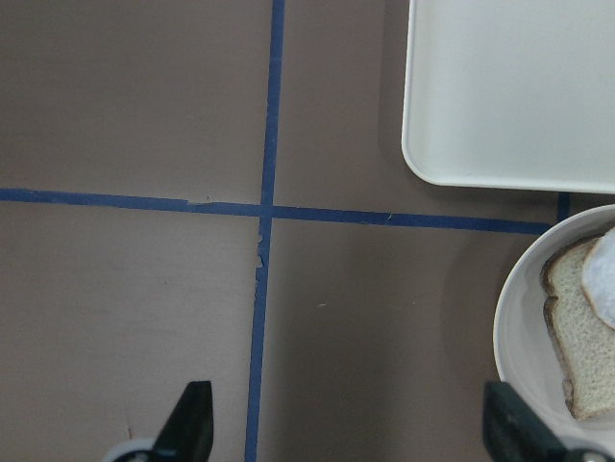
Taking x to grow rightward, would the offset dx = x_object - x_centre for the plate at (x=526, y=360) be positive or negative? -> positive
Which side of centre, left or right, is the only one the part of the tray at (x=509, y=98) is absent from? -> left
